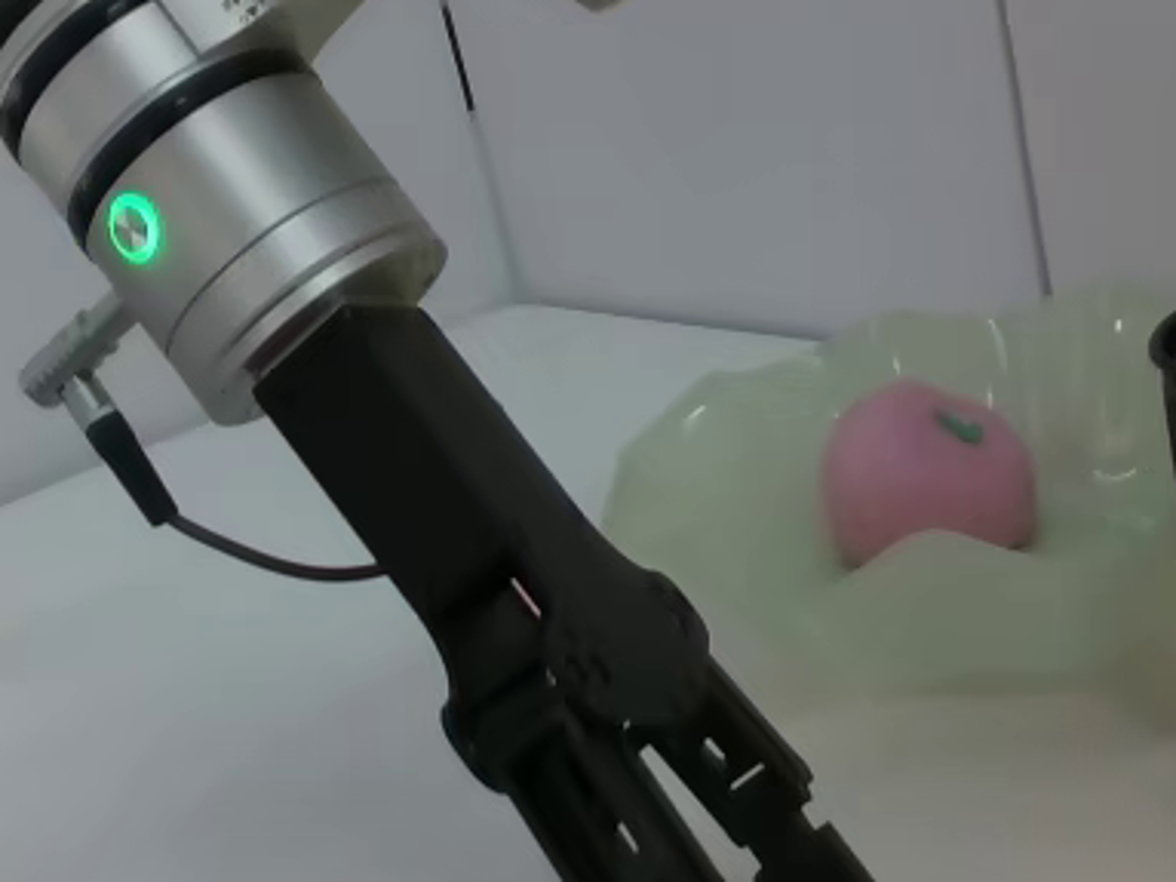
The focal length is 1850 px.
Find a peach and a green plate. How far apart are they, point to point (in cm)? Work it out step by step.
Peach: pixel (931, 471), depth: about 54.9 cm
Green plate: pixel (726, 502), depth: about 59.3 cm
Difference in the image plane: about 5.4 cm
Depth difference = 59.3 - 54.9 = 4.4 cm
Distance = sqrt(difference in the image plane^2 + depth difference^2) = sqrt(5.4^2 + 4.4^2) = 7.0 cm
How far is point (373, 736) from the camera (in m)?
0.575
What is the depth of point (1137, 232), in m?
0.663
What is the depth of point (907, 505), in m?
0.549
